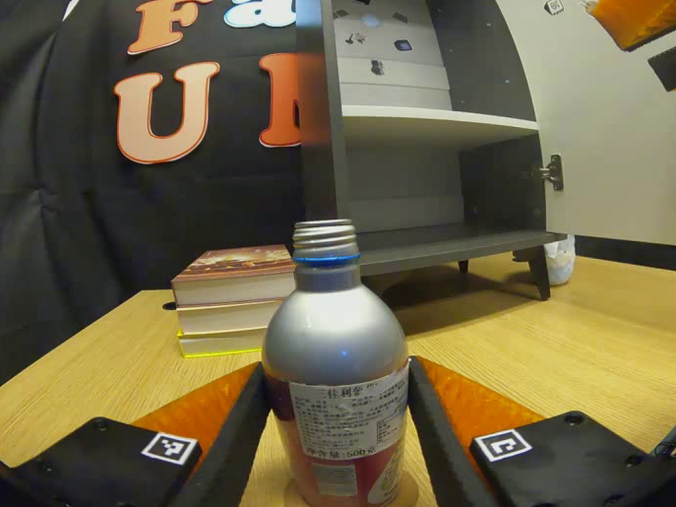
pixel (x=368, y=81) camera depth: 25 in
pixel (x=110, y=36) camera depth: 22 in
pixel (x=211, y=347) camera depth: 16 in
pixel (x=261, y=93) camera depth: 29 in
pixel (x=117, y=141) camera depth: 26 in
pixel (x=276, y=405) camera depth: 5 in
